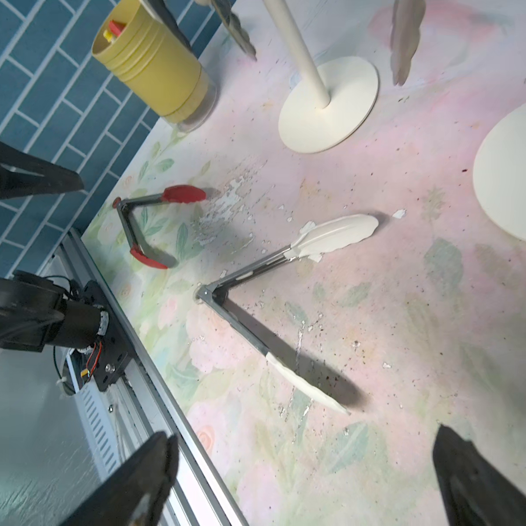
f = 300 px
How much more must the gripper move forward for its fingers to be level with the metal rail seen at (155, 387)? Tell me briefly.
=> I'd say 8.5 inches.
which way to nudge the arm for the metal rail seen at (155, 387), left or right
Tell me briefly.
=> Left.
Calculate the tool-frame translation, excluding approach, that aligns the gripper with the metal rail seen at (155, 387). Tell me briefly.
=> You'd move 7.1 inches left and 8.1 inches down.
